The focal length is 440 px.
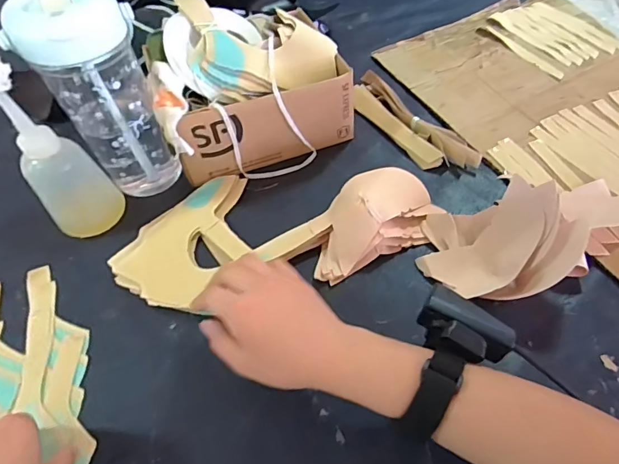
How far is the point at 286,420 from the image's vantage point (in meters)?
0.375

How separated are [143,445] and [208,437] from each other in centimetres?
5.0

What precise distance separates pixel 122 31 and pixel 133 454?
356 millimetres

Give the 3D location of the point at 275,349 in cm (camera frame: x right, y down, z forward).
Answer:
(-2.1, 8.1, 31.7)

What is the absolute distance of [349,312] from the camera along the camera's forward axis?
1.397 ft

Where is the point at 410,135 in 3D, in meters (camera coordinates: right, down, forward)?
(0.128, -0.122, 0.531)

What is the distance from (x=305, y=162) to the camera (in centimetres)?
53.5

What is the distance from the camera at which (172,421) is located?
38.7 cm

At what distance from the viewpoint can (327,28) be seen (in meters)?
0.710

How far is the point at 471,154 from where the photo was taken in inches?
19.48

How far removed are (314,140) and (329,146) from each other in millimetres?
24

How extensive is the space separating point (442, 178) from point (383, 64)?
0.746 ft

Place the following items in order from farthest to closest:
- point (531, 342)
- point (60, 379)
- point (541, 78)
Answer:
point (541, 78) → point (60, 379) → point (531, 342)

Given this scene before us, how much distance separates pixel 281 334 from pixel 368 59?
49.2 centimetres

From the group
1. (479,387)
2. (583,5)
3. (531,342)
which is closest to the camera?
(479,387)

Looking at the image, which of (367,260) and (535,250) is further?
(367,260)

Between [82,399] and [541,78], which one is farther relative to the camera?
[541,78]

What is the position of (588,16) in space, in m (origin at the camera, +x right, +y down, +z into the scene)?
(0.463, -0.357, 0.654)

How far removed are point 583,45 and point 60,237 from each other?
0.744 m

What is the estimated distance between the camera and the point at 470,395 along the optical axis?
28.2 centimetres

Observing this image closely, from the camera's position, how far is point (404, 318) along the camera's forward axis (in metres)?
0.412

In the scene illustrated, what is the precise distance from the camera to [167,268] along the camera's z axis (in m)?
0.465
